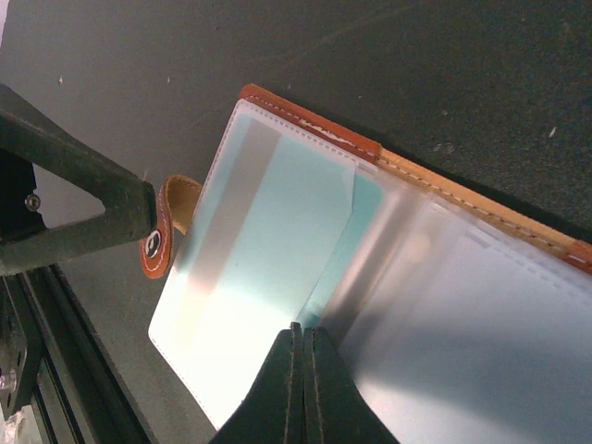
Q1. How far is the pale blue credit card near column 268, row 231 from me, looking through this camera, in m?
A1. 0.102 m

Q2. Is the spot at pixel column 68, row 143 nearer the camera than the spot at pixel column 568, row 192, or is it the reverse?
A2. the spot at pixel column 568, row 192

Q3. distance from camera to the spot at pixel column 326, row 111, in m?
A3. 0.104 m

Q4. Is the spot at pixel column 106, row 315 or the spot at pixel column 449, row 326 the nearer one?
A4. the spot at pixel column 449, row 326

